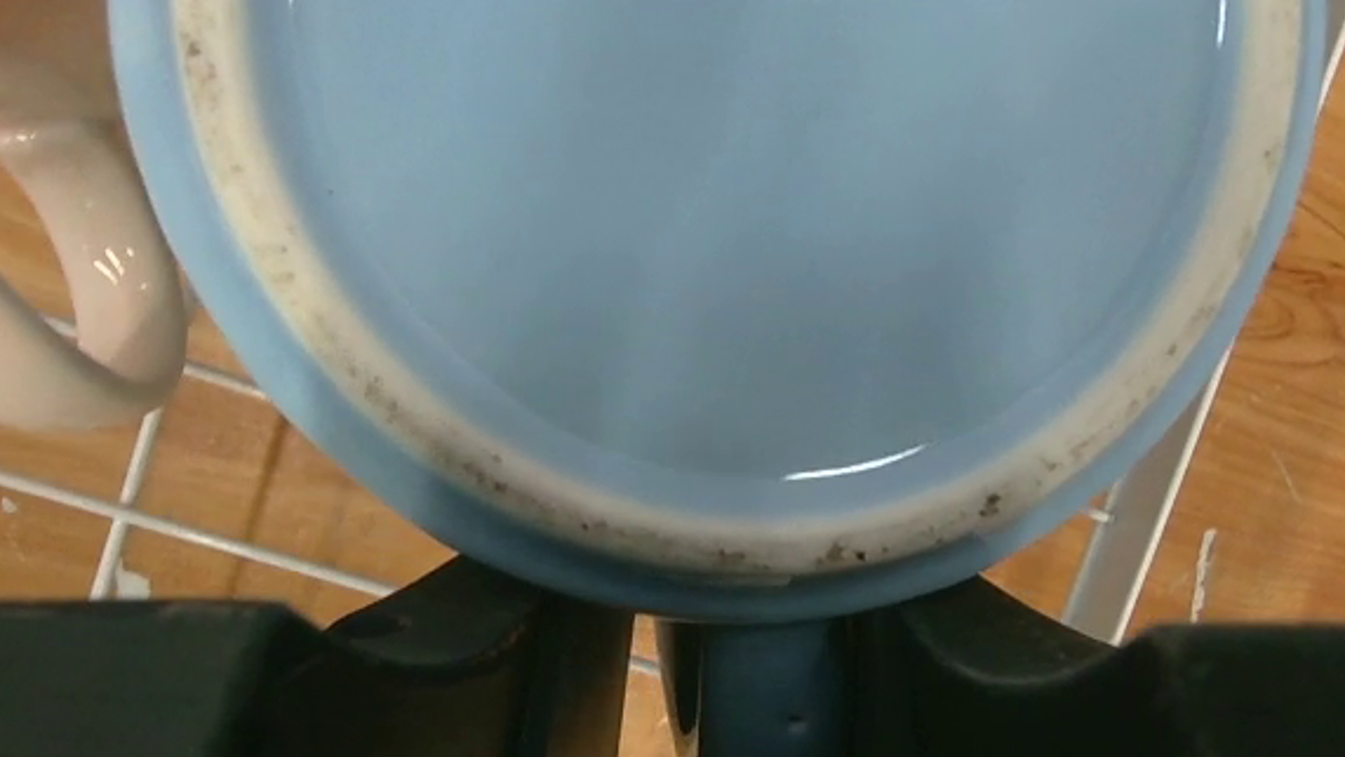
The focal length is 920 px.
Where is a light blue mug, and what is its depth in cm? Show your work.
Position in the image: (737, 191)
Edges: (208, 304), (1249, 304)
Size in the image = 1249 - 208 = 1041 px
True size ≈ 9.1 cm
Distance from the camera = focal length · true size / size in the image = 920 · 9.1 / 1041 = 8.0 cm
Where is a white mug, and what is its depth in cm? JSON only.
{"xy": [41, 111], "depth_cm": 11.4}
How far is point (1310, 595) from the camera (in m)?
0.241
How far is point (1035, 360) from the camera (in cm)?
8.1
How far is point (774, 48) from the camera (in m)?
0.079
